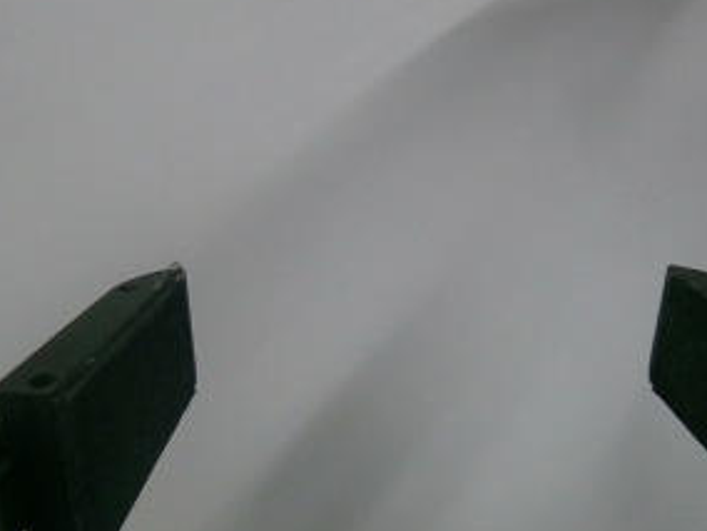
Operator: Who's farther from the camera here, the point at (553, 484) or the point at (623, 208)?
Robot: point at (623, 208)
Operator: Who's farther from the camera here, the point at (267, 519) or the point at (618, 325)?
Robot: point at (618, 325)
Operator: Who's farther from the camera here, the point at (43, 3) or the point at (461, 452)?
Robot: point at (43, 3)
Operator: Camera distance of the point at (160, 469) in centimeters? Roughly is fine.
Robot: 14
Operator: Q: distance between the point at (623, 208) and the point at (160, 469) in centimeters? Roughly is fine.
Robot: 18
